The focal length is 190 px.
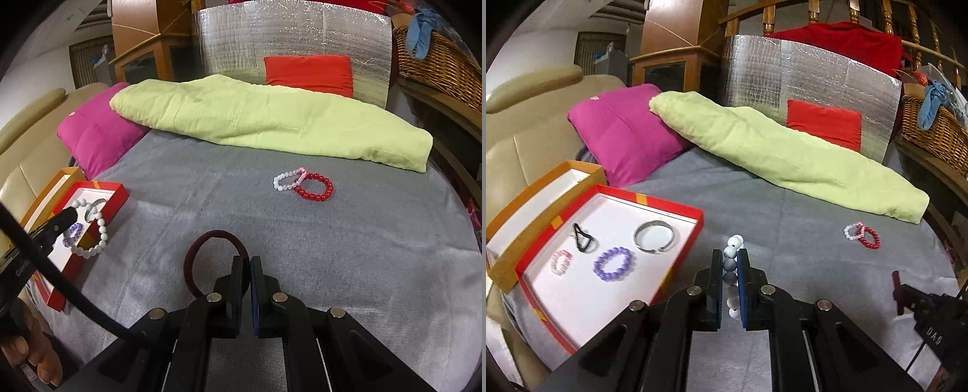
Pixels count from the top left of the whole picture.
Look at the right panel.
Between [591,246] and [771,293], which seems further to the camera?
[591,246]

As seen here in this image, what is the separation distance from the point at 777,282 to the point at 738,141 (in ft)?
1.064

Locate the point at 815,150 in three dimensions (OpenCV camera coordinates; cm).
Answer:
(23.5, -14.9, 43.3)

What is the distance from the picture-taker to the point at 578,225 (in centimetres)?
26.8

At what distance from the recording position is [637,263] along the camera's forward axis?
0.730ft

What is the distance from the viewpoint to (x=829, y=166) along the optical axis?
1.350ft

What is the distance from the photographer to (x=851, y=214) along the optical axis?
0.377 metres

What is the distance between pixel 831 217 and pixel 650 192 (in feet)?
1.291

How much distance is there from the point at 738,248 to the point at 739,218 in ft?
0.668

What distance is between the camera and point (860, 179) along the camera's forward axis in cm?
41.8

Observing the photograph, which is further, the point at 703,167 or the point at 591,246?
the point at 703,167

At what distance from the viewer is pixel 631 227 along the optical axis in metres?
0.276

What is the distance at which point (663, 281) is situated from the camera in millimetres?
180

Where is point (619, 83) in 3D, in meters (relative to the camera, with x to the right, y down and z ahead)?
(-0.591, -0.684, 0.724)

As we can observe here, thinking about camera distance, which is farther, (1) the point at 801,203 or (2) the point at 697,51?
(2) the point at 697,51

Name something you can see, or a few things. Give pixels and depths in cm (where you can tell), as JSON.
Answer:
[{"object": "purple bracelet", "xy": [612, 264]}, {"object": "orange box lid", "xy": [543, 193]}, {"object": "silver bangle", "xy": [654, 237]}, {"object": "red box", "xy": [670, 211], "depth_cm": 30.2}, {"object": "pink bracelet", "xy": [560, 263]}, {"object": "black hair tie", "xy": [583, 240]}]

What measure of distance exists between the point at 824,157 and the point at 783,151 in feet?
0.387

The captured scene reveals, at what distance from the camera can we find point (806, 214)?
360 mm
